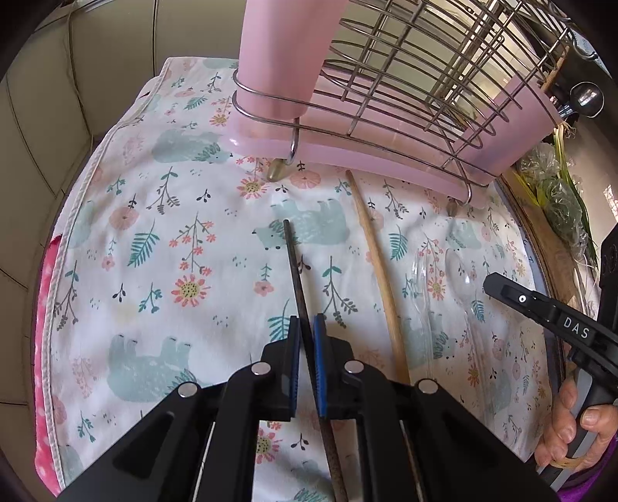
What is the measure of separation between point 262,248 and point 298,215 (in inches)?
1.42

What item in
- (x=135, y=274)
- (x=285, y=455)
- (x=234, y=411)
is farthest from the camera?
(x=135, y=274)

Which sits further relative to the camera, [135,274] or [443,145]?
[443,145]

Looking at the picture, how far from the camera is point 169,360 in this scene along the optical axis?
102 millimetres

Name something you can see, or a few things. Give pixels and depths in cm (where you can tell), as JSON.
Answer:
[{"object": "floral animal-print cloth", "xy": [162, 247], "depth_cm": 12.6}, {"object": "black chopstick", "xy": [295, 267], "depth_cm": 14.4}, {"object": "pink wire dish rack", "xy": [406, 116]}]

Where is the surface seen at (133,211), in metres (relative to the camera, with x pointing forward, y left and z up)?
(0.130, 0.120, 0.036)

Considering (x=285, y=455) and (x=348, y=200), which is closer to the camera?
(x=285, y=455)

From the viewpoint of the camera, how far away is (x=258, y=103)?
0.13 metres

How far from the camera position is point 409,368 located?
0.14 m

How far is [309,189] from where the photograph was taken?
17.5 cm

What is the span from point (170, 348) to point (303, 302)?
80mm

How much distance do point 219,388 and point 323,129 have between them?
0.17 m

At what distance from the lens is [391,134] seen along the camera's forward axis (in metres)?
0.17

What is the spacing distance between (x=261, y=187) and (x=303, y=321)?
0.330ft

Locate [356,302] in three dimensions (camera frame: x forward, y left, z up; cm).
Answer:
(14.9, -3.1, -2.5)

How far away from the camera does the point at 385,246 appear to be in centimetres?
16.9

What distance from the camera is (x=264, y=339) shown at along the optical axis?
4.88 inches

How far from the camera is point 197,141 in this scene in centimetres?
16.0
